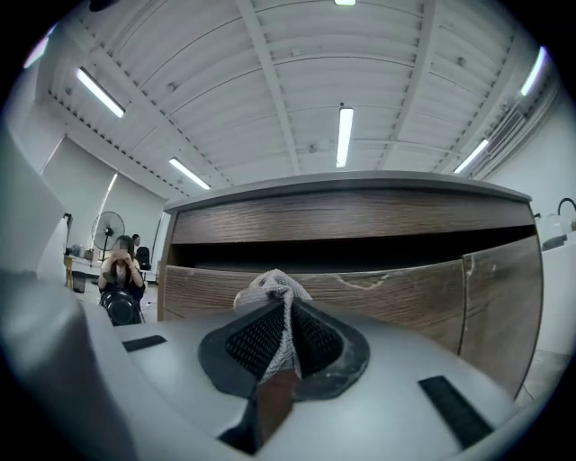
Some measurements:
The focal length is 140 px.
[request] Point (359,221) is how far from the camera?
[reply] ~0.11 meters.
[request] point (252,234) or point (397,167) nearer to camera
[reply] Point (252,234).
[request] Seen from the camera, which is farther off, point (385,160) or point (328,112)?
[reply] Point (385,160).
[request] Find the distance between point (274,129) and the camera.
[reply] ~1.94 meters.
[request] Find out if point (198,162) is farther than 1 meter from the camera
[reply] Yes.
[request] How far are point (274,129) and point (252,234) from each other?
[reply] ~2.51 meters.
[request] Point (359,221) to point (385,160), how far?
[reply] ~3.17 meters.
[request] Q: distance between point (397,167) and point (328,112)?
[reply] ~2.15 meters.
